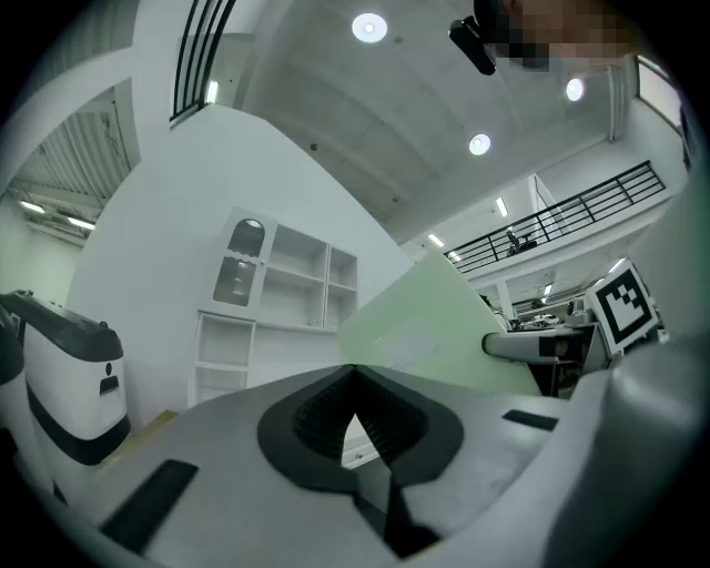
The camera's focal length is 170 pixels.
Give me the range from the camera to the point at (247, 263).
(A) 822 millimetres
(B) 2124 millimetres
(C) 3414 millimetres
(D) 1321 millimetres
A
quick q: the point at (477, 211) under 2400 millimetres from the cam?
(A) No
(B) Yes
A
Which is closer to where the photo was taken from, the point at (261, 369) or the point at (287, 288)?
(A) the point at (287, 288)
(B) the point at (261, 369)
B
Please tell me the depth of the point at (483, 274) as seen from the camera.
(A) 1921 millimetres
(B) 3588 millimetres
B
